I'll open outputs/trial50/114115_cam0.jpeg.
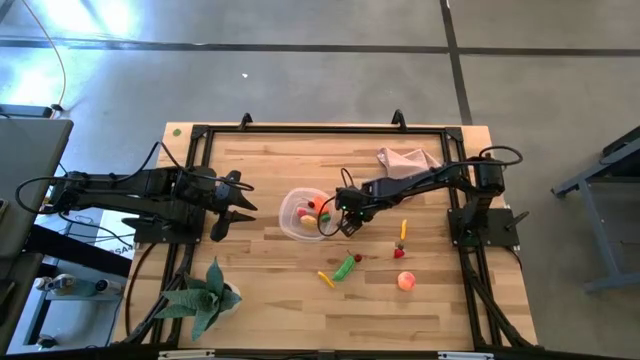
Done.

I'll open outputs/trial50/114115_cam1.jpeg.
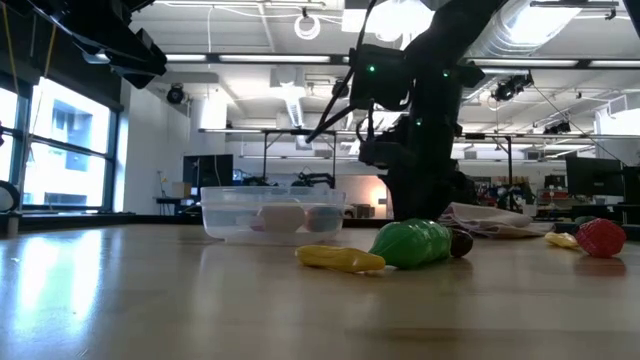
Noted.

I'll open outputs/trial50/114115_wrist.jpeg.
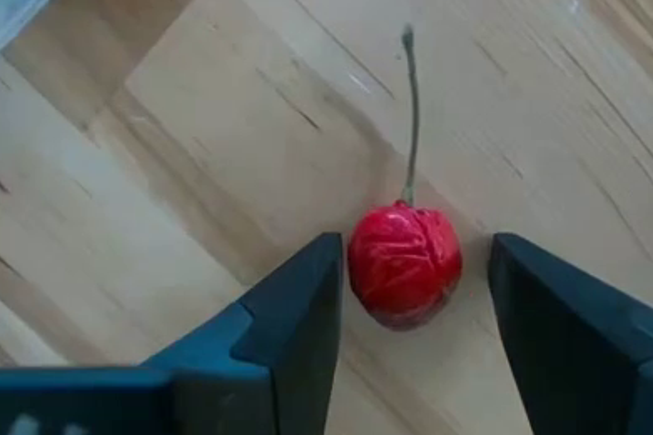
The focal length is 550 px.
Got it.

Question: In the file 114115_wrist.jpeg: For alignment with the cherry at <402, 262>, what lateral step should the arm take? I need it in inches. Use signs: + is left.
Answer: +0.2

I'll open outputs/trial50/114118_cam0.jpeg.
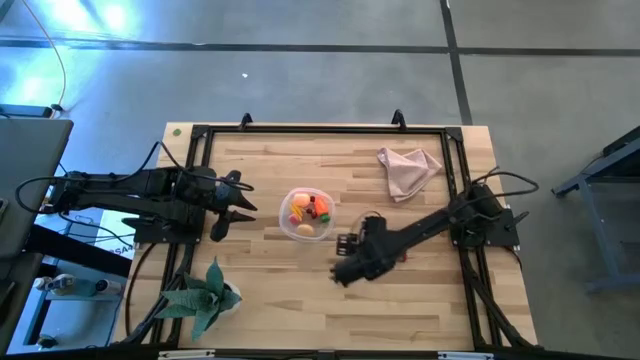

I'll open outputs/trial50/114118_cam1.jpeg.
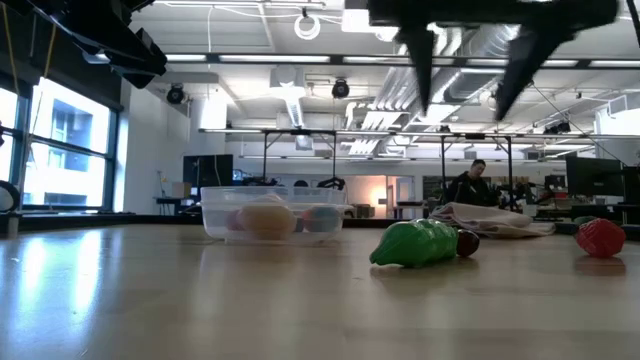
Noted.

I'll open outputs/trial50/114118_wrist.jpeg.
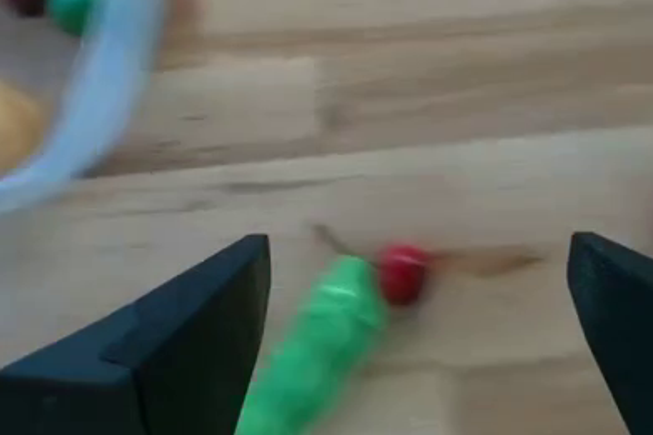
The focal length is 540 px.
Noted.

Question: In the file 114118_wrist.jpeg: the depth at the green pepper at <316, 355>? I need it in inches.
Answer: 7.8

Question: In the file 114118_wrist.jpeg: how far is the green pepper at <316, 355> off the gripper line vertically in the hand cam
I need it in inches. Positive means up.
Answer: -3.1

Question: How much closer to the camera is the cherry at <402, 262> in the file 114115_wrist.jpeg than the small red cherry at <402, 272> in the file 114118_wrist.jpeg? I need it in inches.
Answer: 4.4

